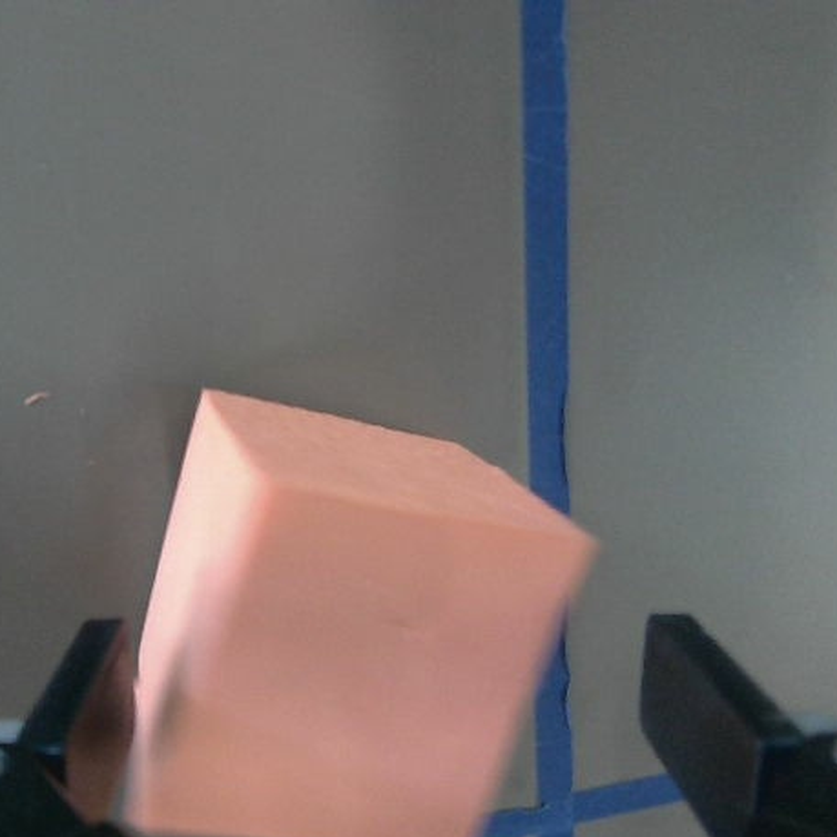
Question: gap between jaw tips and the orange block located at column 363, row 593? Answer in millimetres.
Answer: Approximately 35 millimetres.

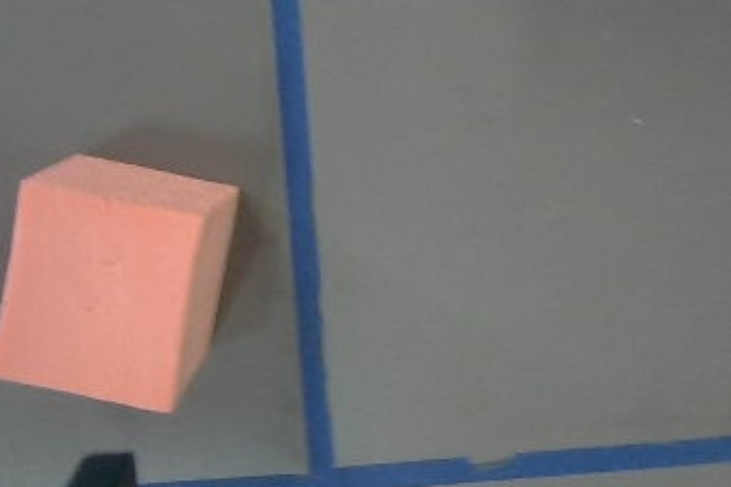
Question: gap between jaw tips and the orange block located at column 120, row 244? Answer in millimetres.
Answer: Approximately 163 millimetres.

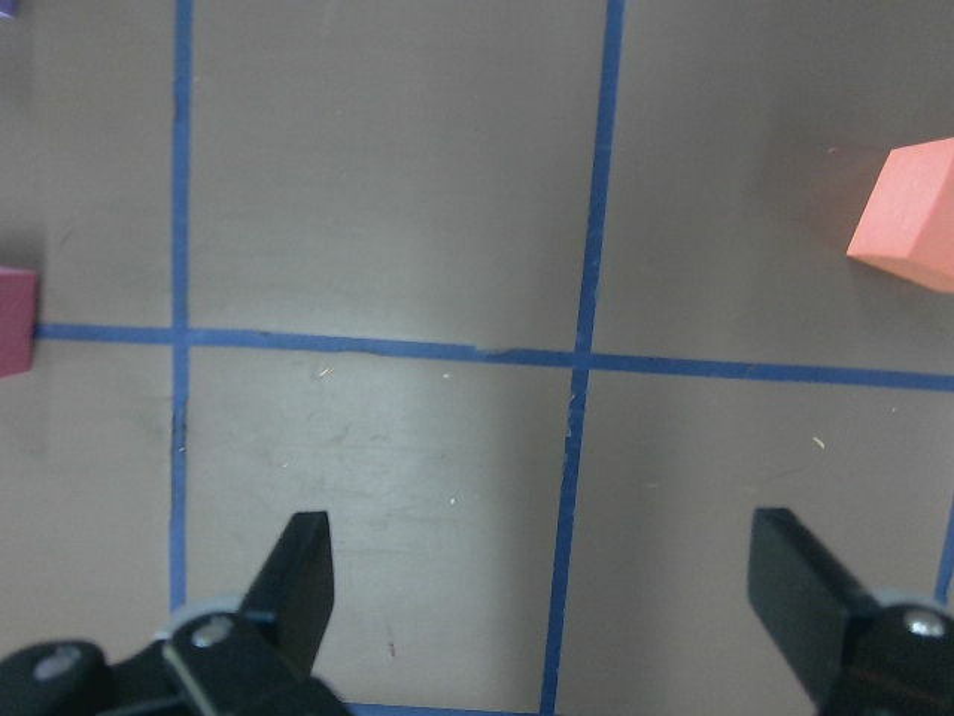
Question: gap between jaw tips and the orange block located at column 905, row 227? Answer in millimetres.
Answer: Approximately 300 millimetres.

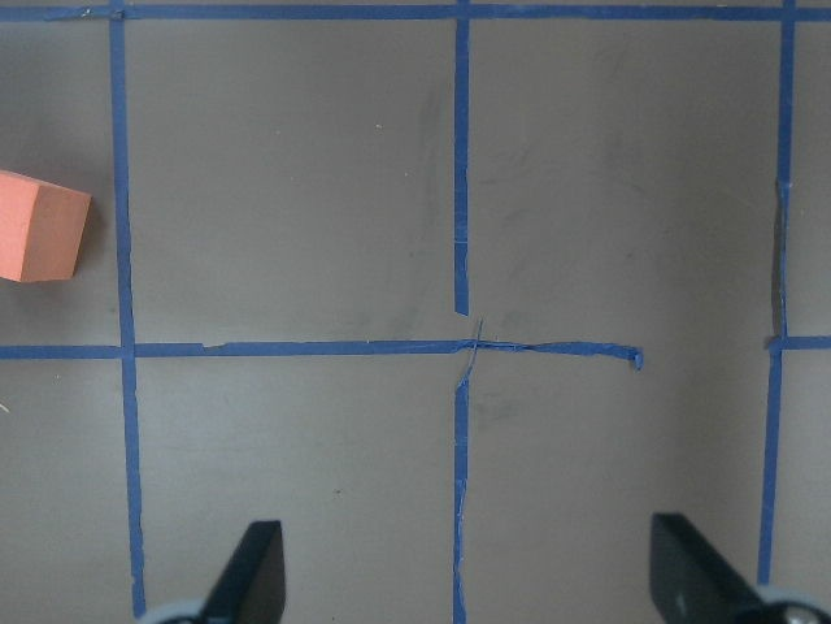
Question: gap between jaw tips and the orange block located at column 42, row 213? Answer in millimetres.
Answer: Approximately 357 millimetres.

